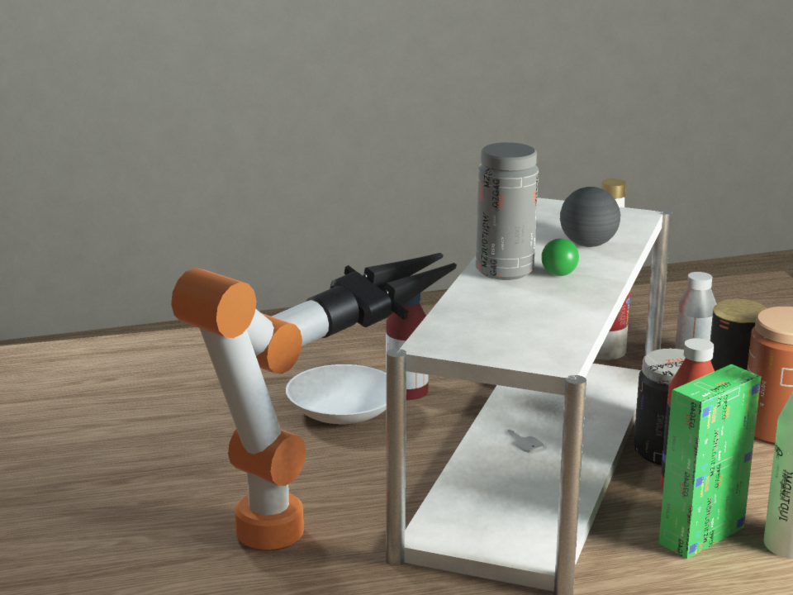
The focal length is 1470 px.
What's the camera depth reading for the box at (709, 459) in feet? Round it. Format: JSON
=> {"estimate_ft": 5}
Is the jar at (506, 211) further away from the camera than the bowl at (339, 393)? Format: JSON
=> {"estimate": false}
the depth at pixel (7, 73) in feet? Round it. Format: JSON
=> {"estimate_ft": 12}
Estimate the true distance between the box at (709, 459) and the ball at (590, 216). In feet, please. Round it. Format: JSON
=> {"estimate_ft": 1}
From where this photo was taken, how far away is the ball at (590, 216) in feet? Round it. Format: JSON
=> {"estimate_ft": 5}
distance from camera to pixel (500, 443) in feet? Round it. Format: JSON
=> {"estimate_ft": 5}
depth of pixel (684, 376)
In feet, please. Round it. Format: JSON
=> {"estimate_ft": 5}
